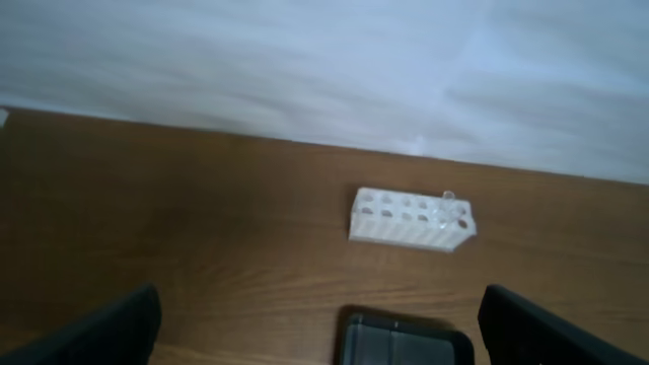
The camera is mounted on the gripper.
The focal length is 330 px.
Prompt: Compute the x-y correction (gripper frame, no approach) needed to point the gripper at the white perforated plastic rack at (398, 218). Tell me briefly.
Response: Go 11.0 centimetres to the right and 19.3 centimetres down.

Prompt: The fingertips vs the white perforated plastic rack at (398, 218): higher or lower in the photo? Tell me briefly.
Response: In the photo, the fingertips appear lower than the white perforated plastic rack at (398, 218).

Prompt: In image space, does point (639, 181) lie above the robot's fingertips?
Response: Yes.

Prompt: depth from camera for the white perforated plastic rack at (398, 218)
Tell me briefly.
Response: Estimated at 49.5 centimetres.

